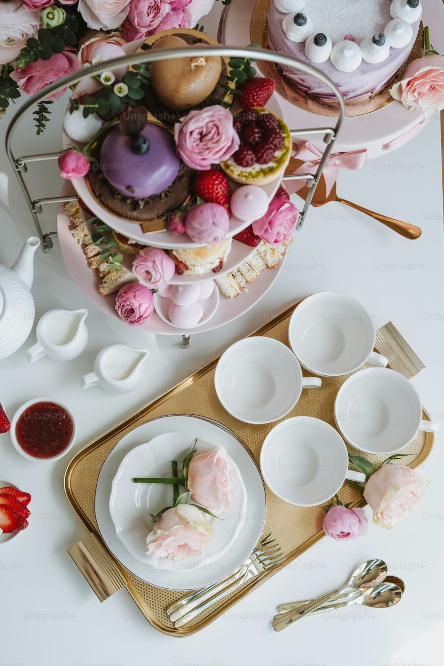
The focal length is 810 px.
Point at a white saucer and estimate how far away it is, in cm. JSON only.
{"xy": [160, 497], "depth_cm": 89.7}
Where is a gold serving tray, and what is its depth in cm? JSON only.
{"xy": [279, 511], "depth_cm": 91.8}
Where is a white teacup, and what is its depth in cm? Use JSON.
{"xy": [259, 379], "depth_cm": 94.2}
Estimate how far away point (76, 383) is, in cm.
93.8
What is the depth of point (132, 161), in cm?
64.0
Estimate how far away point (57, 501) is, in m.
0.915
